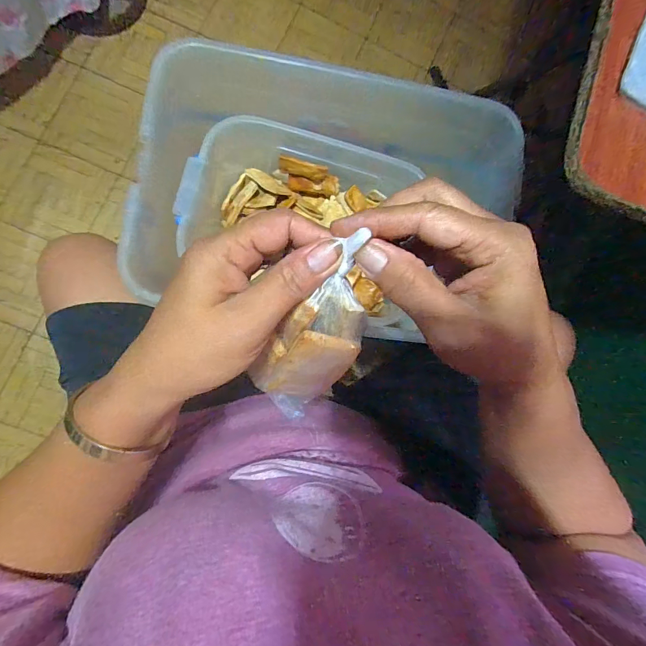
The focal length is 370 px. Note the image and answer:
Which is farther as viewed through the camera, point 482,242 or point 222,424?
point 222,424

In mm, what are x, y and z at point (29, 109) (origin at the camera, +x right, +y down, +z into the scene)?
(-715, -519, 902)

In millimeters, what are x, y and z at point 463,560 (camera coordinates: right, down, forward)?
(79, 134, 209)

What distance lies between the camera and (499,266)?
16.3 centimetres

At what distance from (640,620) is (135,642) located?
0.25 m

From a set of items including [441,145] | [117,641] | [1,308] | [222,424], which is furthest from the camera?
[1,308]

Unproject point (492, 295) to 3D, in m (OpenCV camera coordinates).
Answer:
(0.078, -0.013, 0.170)

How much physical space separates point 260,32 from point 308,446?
3.863 ft

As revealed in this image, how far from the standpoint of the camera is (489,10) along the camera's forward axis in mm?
1068

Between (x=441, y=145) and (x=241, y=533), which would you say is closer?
(x=241, y=533)

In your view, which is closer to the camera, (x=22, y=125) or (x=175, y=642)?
(x=175, y=642)

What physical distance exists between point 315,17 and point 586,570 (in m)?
1.28

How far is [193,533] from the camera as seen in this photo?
7.82 inches

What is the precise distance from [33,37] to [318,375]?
1085 mm

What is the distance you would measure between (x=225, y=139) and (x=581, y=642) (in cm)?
65.0

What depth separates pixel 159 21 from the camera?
3.283 ft

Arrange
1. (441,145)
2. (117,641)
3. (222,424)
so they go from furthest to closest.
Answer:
(441,145) > (222,424) > (117,641)

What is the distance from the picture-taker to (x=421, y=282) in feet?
0.57

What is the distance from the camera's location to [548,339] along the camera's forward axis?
181 mm

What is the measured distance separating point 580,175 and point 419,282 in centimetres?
22.5

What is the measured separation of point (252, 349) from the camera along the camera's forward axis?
7.02 inches

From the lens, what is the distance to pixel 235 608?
0.17 m

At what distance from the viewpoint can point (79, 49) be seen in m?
0.92
